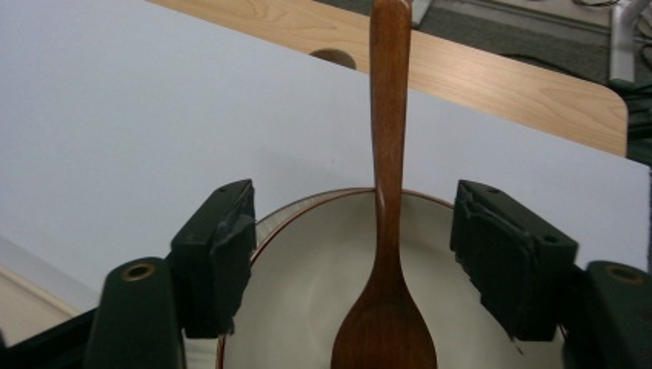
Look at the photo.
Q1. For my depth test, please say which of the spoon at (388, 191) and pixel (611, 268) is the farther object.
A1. the spoon at (388, 191)

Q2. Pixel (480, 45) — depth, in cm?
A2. 126.4 cm

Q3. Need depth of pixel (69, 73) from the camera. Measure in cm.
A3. 27.4 cm

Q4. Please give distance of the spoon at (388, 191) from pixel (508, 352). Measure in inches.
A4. 3.0 in

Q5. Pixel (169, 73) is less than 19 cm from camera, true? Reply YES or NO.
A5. NO

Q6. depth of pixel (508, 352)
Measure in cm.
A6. 12.7 cm

